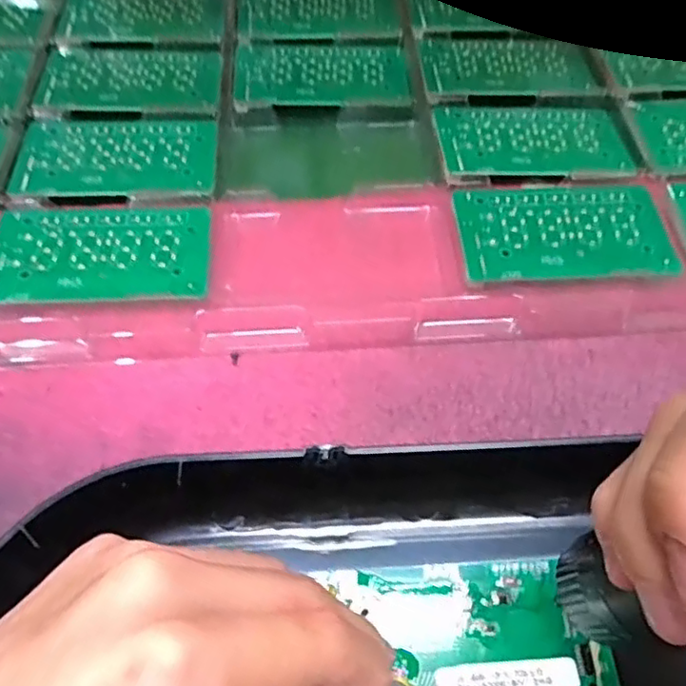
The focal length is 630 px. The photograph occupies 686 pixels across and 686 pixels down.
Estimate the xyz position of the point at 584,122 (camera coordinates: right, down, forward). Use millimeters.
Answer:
(142, -129, 368)

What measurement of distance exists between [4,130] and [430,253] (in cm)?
25.2

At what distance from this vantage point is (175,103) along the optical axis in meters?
0.37

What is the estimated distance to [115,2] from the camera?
422mm

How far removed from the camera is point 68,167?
13.38 inches

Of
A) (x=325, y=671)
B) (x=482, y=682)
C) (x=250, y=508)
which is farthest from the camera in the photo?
(x=250, y=508)

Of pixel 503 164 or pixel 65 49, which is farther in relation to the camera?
pixel 65 49

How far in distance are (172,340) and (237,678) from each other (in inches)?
7.01

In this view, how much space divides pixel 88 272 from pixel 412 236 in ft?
0.53

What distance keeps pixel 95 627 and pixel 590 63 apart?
0.41 meters

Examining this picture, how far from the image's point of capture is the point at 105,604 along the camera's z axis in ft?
0.48

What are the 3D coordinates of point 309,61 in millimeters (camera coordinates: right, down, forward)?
(-21, -176, 393)

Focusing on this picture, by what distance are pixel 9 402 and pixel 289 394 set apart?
0.410ft

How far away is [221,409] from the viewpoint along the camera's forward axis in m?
0.28

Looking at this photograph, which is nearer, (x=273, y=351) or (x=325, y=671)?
(x=325, y=671)

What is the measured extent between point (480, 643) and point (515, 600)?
0.066ft

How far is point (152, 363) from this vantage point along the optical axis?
0.945 feet

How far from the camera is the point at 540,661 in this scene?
8.72 inches

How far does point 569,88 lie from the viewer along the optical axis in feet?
1.26

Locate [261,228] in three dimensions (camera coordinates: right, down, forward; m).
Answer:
(-0.042, -0.059, 0.324)

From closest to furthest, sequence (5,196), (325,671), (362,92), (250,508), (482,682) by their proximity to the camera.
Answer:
(325,671)
(482,682)
(250,508)
(5,196)
(362,92)

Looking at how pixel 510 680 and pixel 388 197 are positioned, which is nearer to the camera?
pixel 510 680

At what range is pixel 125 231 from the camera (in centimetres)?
31.8
